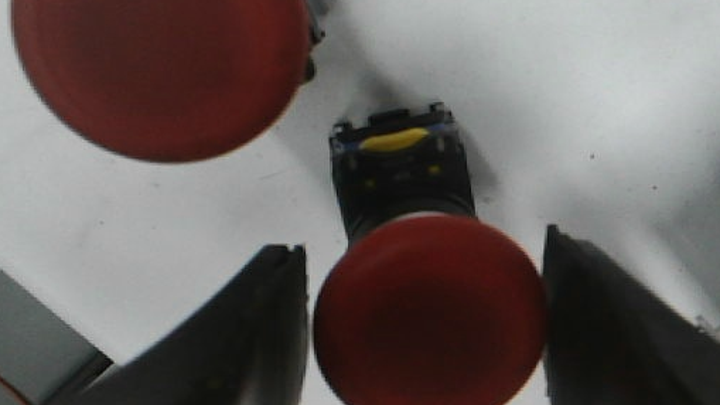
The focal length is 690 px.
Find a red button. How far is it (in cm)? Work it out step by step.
Position in the image: (161, 16)
Opposite edges: (13, 21), (307, 21)
Size in pixels = 307 - 13 = 294 px
True size ≈ 3.8 cm
Depth = focal length × true size / size in pixels = 690 × 3.8 / 294 = 8.9 cm
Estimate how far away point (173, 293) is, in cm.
18.6
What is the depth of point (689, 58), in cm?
18.3
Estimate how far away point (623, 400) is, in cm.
8.7
